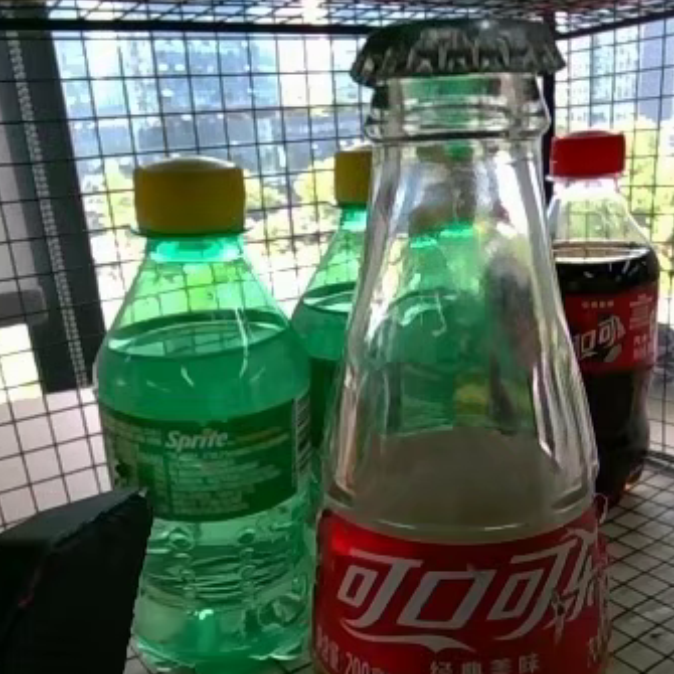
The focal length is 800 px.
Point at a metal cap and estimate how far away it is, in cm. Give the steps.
Pixel: (457, 55)
Endpoints: (357, 58), (554, 41)
Span in the image = √((554 - 357)² + (58 - 41)²) = 198 px
Real span ≈ 2.9 cm
Depth = focal length × real span / span in the image = 800 × 2.9 / 198 = 11.7 cm
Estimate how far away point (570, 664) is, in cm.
13.7
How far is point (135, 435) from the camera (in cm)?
21.9
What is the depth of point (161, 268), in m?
0.214
